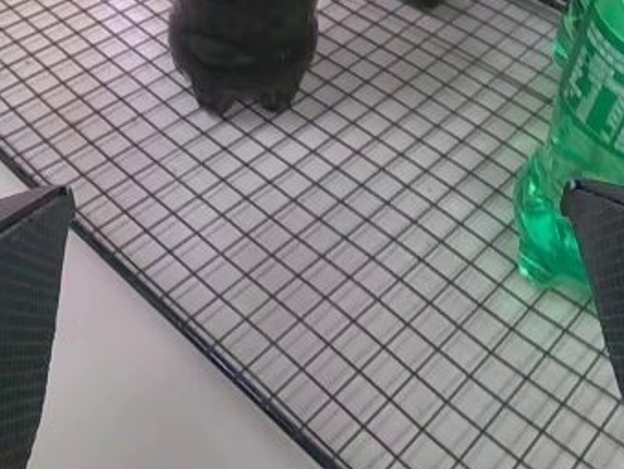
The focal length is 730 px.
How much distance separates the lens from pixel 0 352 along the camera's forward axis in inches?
2.93

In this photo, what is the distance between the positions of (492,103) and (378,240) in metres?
0.098

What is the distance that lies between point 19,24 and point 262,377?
0.211 metres

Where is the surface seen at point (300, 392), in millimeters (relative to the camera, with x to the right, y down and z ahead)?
(-4, 49, 234)

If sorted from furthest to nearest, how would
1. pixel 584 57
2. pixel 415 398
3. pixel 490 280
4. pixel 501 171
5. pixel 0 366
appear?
pixel 501 171 → pixel 490 280 → pixel 415 398 → pixel 584 57 → pixel 0 366

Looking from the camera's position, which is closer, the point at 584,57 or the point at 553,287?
the point at 584,57

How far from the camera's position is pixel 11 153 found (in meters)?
0.279

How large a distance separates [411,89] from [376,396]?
0.492ft

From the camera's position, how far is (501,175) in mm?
301

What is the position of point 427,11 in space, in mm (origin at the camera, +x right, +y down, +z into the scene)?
(59, -113, 365)

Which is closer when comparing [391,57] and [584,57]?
[584,57]

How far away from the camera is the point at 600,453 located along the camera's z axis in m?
0.233

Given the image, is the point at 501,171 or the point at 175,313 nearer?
the point at 175,313

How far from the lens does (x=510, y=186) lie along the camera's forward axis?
29.8 cm

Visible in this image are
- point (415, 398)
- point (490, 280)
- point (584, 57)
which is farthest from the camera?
point (490, 280)

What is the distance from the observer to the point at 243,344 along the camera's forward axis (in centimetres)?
24.1

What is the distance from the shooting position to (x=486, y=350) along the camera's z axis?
251 mm

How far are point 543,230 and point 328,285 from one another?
0.074m

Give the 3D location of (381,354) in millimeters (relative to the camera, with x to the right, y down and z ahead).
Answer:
(23, 39, 246)

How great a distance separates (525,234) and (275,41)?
4.53 inches

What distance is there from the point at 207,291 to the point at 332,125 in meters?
0.097

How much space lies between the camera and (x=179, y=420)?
8.78 inches

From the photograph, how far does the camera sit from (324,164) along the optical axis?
29.4cm
